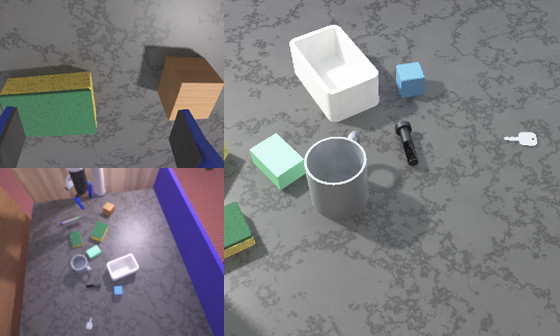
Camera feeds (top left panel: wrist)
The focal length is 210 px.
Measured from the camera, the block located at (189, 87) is 0.220 m away.
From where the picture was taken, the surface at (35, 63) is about 0.251 m away.
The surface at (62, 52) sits 0.245 m from the camera.
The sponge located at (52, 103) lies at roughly 0.239 m from the camera.
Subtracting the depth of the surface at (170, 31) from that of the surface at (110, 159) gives 0.147 m.
